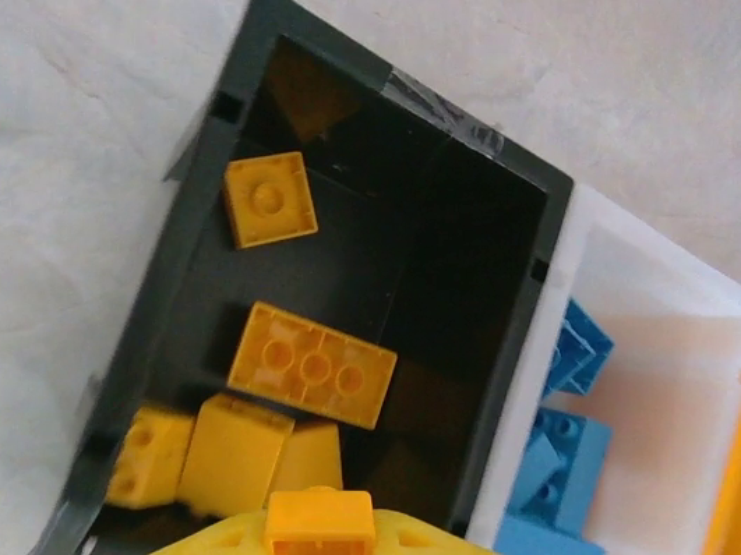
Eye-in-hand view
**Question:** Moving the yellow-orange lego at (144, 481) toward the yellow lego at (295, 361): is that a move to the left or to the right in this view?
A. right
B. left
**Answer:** A

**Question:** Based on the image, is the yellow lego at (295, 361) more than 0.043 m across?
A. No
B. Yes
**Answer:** A

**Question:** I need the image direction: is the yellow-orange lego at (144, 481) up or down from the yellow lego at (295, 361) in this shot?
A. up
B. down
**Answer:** B

